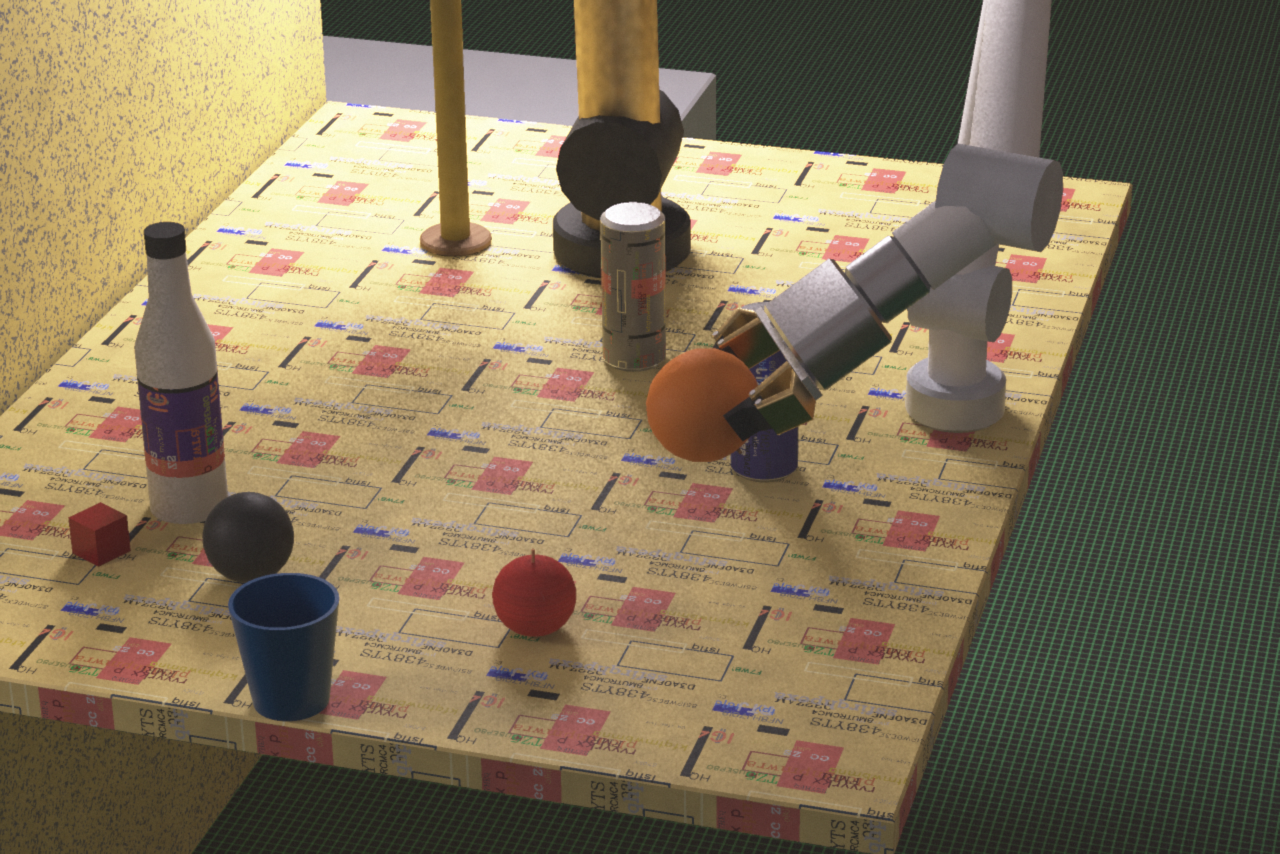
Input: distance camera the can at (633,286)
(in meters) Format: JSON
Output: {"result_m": 2.44}
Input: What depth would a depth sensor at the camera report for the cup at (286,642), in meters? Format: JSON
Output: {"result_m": 1.98}
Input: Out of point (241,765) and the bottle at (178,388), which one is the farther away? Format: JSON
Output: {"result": "point (241,765)"}
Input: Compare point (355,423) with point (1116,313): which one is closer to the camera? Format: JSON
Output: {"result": "point (355,423)"}
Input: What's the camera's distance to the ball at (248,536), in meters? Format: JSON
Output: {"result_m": 2.14}
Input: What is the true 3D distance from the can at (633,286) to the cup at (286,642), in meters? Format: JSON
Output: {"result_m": 0.58}
